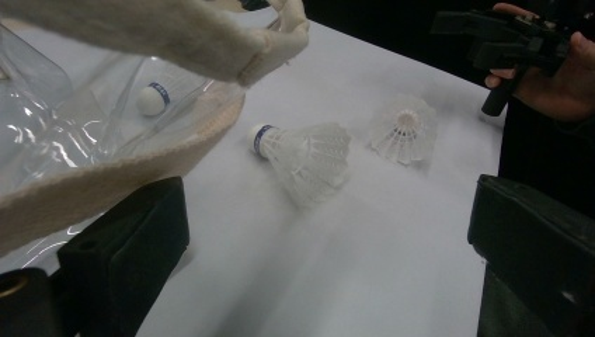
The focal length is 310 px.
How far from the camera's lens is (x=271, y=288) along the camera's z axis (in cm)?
16.9

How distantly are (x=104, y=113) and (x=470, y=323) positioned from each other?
1.003 ft

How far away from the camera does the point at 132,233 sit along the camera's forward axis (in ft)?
0.210

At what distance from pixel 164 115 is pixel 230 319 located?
0.184m

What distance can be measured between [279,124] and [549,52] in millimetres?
277

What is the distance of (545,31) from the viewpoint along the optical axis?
307 mm

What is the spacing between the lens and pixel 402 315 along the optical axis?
0.570ft

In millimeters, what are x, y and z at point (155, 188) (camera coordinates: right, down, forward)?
(-37, 5, 78)

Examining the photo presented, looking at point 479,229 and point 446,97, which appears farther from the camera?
point 446,97

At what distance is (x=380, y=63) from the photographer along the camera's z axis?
49.8 cm

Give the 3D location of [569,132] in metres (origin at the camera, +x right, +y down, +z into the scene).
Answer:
(0.323, -0.043, 0.360)

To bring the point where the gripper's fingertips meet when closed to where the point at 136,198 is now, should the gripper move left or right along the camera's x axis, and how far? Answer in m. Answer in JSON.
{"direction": "left", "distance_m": 0.049}

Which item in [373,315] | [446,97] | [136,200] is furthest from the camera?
[446,97]

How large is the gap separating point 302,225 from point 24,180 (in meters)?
0.176

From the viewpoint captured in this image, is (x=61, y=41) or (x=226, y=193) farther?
(x=61, y=41)

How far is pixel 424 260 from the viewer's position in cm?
20.8

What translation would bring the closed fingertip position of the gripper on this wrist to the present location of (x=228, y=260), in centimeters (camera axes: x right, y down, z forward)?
(-5.0, 4.5, 6.2)

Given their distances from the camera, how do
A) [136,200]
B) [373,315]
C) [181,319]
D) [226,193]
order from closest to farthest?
[136,200]
[181,319]
[373,315]
[226,193]

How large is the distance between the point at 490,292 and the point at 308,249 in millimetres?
121

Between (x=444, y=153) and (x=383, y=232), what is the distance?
152 millimetres

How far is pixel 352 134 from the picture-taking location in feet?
1.039

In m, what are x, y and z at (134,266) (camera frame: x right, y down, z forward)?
(-0.035, 0.021, 0.064)

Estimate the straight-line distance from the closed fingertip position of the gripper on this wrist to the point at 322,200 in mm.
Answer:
118

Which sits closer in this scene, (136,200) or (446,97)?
(136,200)

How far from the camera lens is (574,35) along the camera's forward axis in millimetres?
305

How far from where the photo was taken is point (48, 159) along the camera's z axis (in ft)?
0.666

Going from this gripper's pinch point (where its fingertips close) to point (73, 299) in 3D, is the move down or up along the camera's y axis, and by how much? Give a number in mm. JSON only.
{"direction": "down", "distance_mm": 17}
